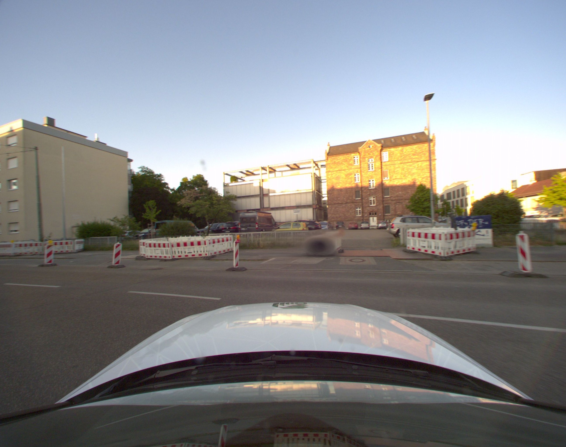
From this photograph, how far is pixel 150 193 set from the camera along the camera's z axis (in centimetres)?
3873

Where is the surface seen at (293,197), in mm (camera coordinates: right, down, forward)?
(1537, -6046, 52753)

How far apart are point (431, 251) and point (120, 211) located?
45004 millimetres

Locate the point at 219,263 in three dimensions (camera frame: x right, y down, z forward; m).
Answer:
(-3.34, 2.06, 10.54)

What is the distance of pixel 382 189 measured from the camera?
4589 cm

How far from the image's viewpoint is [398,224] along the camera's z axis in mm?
15294

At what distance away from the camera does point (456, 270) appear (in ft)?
22.8

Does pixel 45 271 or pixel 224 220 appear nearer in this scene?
pixel 45 271

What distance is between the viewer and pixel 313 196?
5155 centimetres

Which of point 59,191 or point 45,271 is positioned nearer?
point 45,271

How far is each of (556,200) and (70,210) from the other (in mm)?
73153

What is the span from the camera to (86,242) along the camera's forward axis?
21.9 meters

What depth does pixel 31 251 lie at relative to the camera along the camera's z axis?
17574 millimetres

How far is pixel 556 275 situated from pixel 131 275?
45.8ft

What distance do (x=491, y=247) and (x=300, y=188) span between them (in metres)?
43.2

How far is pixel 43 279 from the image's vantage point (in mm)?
8509

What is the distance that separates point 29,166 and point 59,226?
26.2 ft

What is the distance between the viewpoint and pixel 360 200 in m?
47.7

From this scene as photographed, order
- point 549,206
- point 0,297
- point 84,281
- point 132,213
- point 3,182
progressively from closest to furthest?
point 0,297 < point 84,281 < point 3,182 < point 549,206 < point 132,213

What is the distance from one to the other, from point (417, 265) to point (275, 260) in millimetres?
6006

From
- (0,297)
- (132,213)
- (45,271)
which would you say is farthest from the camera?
(132,213)

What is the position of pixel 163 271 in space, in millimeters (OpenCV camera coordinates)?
(-5414, 2128, 9292)
